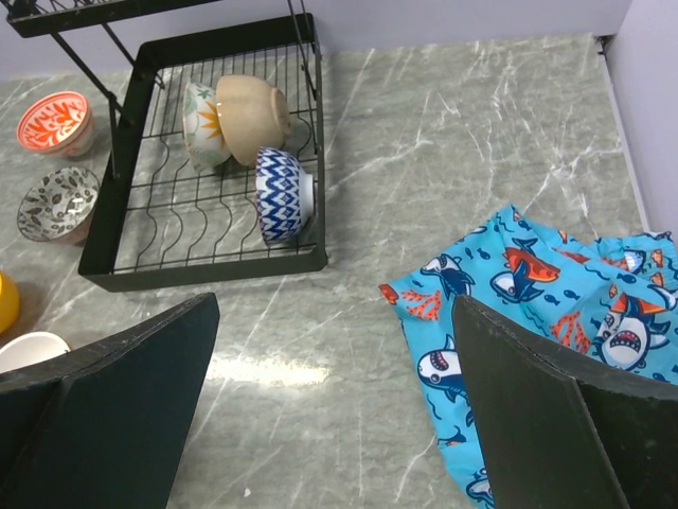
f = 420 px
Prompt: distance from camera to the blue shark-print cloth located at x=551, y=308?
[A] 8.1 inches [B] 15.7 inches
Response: B

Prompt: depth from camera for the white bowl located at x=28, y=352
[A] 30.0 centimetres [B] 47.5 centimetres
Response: B

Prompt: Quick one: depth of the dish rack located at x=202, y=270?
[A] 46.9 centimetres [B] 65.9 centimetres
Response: A

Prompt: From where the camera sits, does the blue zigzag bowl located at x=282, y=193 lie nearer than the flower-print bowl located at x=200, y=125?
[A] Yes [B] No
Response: A

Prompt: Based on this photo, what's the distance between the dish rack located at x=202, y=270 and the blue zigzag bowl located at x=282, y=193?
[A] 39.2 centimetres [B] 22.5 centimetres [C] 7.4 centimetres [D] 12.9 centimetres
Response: D

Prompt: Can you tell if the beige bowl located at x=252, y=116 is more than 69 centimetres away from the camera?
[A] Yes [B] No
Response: B

